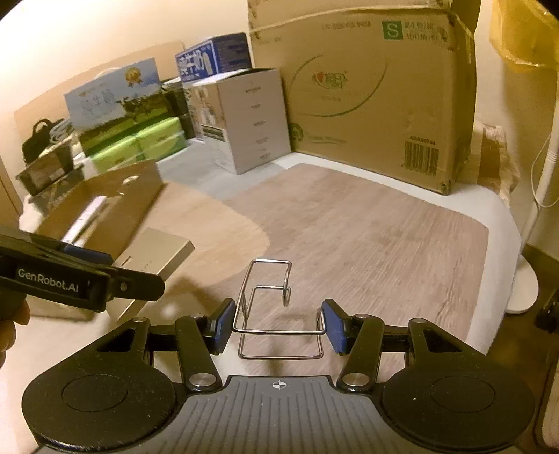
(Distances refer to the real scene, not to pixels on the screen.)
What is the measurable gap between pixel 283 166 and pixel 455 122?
31.1 cm

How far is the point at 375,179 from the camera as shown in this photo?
393mm

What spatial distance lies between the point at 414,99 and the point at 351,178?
0.17 meters

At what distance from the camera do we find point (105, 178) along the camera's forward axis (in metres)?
0.48

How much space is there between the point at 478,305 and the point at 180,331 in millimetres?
260

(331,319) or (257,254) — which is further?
(257,254)

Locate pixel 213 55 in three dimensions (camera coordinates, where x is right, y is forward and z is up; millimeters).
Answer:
(-140, 445, 400)

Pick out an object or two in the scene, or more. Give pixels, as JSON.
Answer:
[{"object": "bent wire holder", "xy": [269, 297]}, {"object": "white stand", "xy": [524, 272]}]

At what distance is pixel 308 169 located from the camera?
448mm

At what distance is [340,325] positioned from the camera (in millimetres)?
99

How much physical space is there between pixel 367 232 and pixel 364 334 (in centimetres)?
23.9

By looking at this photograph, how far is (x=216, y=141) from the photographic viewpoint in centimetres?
47.2

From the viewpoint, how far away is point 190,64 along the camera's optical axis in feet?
1.72

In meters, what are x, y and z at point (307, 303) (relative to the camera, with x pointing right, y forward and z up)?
(0.027, 0.242, -0.059)

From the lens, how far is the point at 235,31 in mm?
1136

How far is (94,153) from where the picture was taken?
0.55 meters

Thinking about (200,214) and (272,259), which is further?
(200,214)
